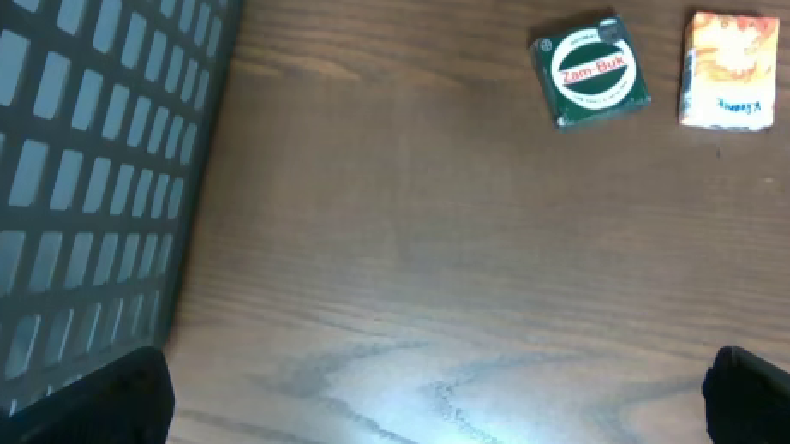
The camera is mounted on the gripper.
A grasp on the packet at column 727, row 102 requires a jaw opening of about 57 millimeters.
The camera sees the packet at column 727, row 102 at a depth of 361 millimeters.
